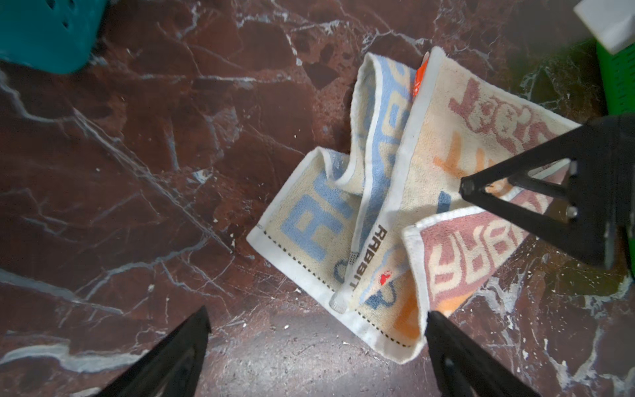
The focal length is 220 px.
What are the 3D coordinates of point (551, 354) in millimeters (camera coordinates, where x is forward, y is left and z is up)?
(221, -233, -146)

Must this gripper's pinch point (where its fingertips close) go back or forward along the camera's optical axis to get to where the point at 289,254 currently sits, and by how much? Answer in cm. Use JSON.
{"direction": "forward", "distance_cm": 7.8}

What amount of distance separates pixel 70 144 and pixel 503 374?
24.8 cm

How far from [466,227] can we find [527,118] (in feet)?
0.47

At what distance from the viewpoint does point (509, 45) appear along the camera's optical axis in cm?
25.0

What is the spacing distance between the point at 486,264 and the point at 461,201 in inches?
2.03

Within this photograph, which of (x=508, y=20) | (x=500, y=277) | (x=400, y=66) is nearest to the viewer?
(x=400, y=66)

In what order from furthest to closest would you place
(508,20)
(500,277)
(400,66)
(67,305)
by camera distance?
1. (508,20)
2. (500,277)
3. (400,66)
4. (67,305)

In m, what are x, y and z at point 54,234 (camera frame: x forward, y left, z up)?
(0.144, 0.170, -0.022)

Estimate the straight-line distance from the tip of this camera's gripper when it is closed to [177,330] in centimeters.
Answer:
5.2

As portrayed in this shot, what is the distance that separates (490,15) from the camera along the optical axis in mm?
248

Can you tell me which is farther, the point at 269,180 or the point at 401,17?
the point at 401,17

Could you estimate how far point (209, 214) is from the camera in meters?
0.17

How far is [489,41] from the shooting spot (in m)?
0.24

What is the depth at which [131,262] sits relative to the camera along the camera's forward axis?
152 millimetres

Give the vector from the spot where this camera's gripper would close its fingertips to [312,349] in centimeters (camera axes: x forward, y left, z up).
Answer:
(7.8, 0.3, -5.9)

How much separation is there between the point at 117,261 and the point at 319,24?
0.24 metres

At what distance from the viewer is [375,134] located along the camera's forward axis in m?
0.18

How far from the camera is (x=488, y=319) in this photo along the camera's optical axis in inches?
8.24

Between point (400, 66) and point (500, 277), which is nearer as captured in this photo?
point (400, 66)

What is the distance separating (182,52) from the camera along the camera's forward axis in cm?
17.2

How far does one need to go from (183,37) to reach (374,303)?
242 mm

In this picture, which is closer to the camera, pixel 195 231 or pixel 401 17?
pixel 195 231

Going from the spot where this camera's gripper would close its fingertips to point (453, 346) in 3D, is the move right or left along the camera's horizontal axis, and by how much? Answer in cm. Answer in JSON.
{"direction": "right", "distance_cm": 4.7}

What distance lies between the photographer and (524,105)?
0.23 meters

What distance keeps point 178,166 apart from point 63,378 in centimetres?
14.0

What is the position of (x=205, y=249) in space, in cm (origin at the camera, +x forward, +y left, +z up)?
(16.3, 8.1, -3.5)
